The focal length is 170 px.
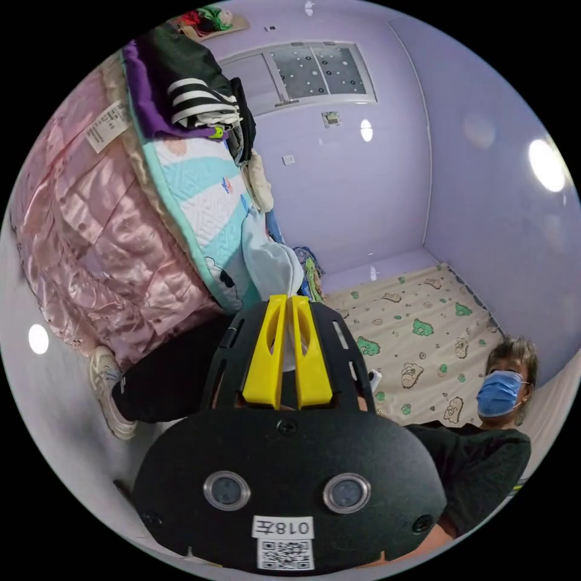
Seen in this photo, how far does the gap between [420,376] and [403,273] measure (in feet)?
4.989

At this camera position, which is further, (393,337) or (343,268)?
(343,268)

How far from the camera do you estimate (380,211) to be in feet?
6.662

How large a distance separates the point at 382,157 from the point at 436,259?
71.49 inches

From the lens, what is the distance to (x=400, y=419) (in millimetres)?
1080

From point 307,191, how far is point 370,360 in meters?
2.020

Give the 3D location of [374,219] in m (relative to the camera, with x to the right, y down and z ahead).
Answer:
(1.172, -1.076, 2.109)

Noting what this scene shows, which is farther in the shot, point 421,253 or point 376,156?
point 421,253

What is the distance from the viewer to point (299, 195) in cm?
183.9

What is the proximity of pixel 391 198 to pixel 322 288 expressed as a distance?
164.9 cm

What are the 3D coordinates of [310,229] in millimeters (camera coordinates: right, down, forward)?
(236, -876, 2143)

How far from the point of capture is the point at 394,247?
242.5cm

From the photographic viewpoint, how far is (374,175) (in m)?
1.694

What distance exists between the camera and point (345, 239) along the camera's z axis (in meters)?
2.287

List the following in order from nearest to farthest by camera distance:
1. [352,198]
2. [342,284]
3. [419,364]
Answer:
[419,364], [352,198], [342,284]

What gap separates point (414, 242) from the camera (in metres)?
2.385

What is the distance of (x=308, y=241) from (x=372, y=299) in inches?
45.31

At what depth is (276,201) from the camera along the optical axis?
1.855 meters

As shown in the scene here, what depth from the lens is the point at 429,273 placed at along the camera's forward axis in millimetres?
1978

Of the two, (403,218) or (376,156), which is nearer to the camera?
(376,156)

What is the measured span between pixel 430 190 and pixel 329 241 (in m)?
1.858

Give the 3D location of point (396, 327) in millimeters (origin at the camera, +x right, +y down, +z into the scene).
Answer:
(1168, 362, 1675)

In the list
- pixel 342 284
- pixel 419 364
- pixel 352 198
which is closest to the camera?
pixel 419 364
